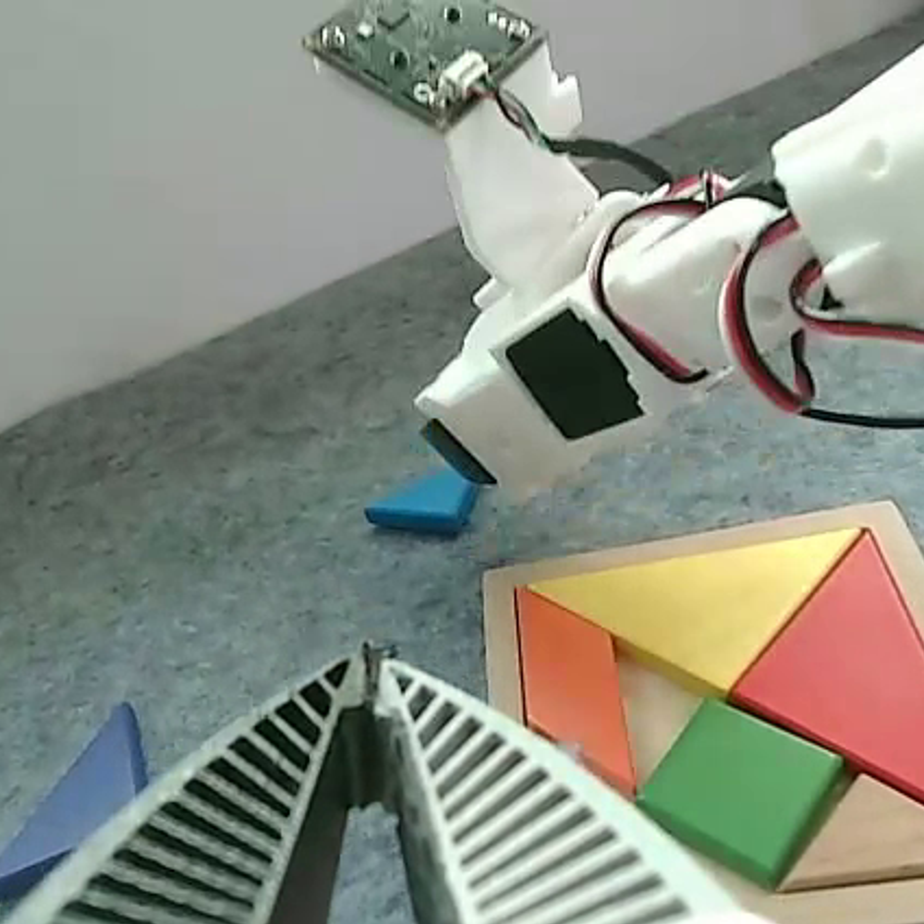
What is the depth value of the orange parallelogram @ x=569, y=687?
Answer:
Around 0.263 m.
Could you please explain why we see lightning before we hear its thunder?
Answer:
Light travels much faster than sound, so the flash reaches us first.
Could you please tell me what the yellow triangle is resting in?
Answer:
A wooden puzzle tray
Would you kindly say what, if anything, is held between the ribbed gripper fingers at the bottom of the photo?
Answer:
Nothing; the fingers are empty
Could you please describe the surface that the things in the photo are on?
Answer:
They are on a mottled blue-grey surface with a pale wall behind it.
Which is farther away in this picture, the yellow triangle @ x=711, y=609 or the thing @ x=737, y=792?
Answer:
The yellow triangle.
Is the breadth of the thing @ x=737, y=792 smaller than 0.08 m? True or false?
Answer:
True.
